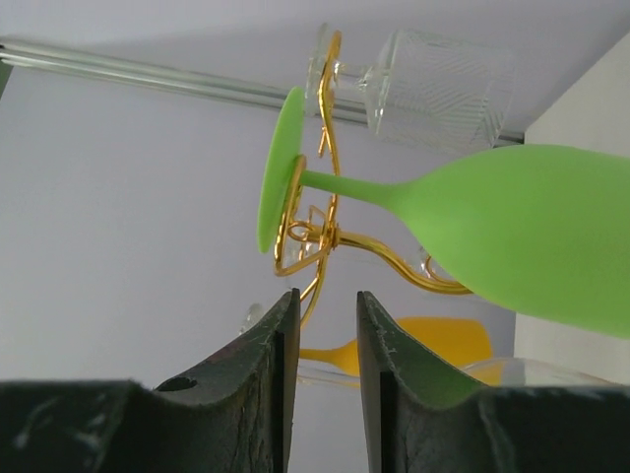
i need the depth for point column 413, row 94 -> 23.6 cm
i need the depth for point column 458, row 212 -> 16.9 cm
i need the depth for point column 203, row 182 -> 74.5 cm
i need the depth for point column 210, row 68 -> 74.5 cm
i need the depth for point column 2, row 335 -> 68.1 cm
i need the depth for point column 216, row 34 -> 66.0 cm
